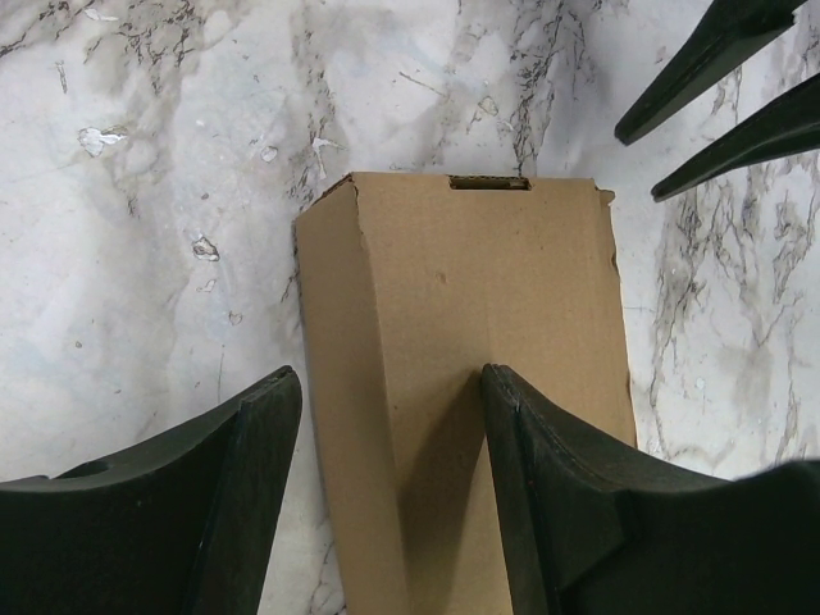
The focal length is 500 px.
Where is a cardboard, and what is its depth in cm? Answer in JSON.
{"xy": [437, 276], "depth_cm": 14.5}
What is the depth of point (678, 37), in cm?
28.3
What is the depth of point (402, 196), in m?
0.141
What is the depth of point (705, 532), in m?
0.044
